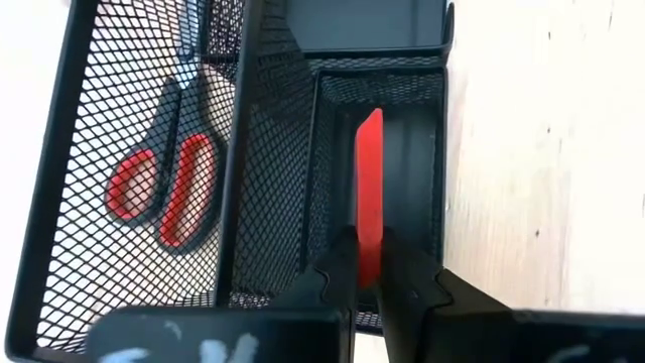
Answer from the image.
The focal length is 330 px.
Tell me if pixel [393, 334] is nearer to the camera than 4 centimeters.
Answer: no
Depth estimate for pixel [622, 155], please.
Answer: 14.0 centimeters
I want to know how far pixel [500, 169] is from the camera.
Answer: 15.0 centimeters
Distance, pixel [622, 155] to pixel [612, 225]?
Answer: 3.1 centimeters
